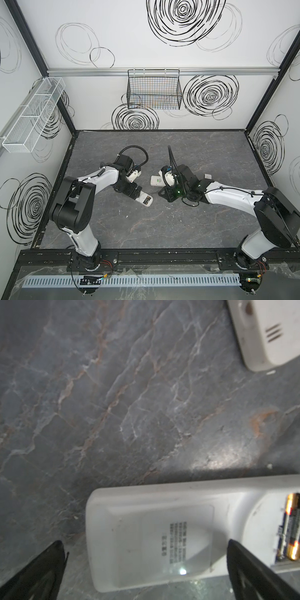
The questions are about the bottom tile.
shift to point the jaws at the smaller white plastic remote control at [155, 521]:
0.005 meters to the right, then 0.020 meters up
